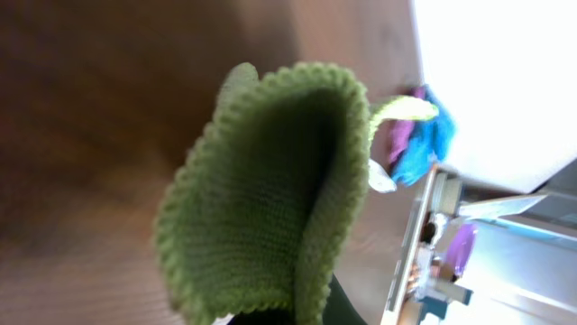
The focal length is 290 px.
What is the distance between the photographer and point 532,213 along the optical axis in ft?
6.031

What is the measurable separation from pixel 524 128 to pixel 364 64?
0.674m

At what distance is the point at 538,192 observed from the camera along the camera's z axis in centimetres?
121.8

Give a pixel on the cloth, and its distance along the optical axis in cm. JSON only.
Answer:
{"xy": [270, 199], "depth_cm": 7.7}

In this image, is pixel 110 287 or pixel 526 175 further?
pixel 526 175

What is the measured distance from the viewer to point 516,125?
2.368ft

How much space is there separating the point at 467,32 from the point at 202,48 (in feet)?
1.641

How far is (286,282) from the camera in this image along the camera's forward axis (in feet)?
0.240

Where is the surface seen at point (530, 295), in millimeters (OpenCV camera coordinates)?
(2132, 1174, 2576)

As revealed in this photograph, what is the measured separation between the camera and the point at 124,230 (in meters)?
0.114

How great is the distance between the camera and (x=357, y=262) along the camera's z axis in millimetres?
450

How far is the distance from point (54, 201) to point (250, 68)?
103 millimetres

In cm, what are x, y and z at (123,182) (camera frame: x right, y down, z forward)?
(-6.3, 0.7, 11.0)

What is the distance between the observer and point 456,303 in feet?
5.098

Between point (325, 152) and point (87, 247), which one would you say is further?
point (87, 247)

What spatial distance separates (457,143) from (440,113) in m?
0.565

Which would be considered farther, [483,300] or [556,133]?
[483,300]

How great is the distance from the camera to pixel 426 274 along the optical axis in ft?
4.239
